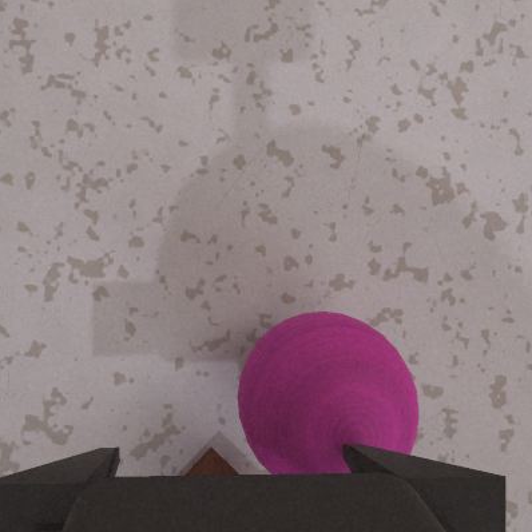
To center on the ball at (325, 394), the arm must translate right.
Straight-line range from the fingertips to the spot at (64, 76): 16.4 cm.
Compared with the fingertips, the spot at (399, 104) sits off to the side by 8.2 cm to the right.
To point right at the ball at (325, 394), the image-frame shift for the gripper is up.
